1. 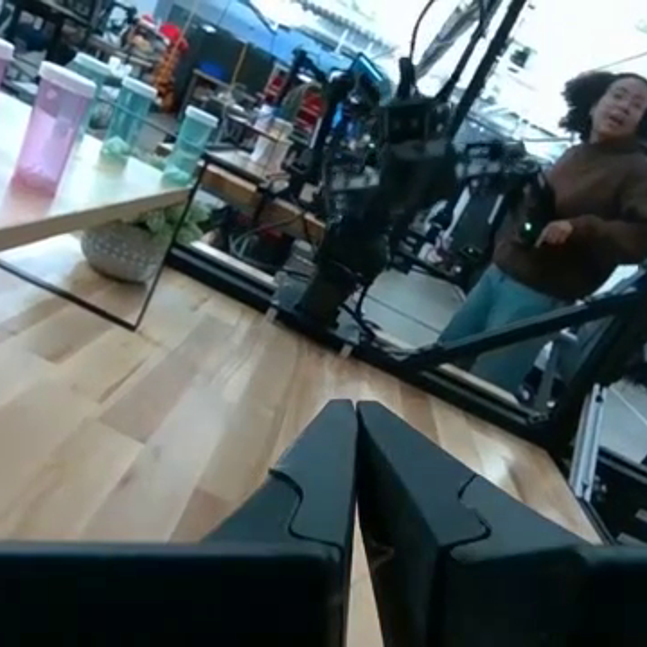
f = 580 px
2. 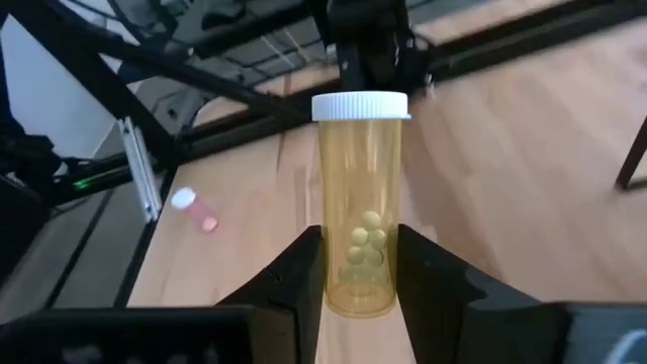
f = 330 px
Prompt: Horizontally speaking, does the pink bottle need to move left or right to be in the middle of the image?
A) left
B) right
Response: B)

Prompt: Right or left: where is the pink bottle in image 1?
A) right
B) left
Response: B)

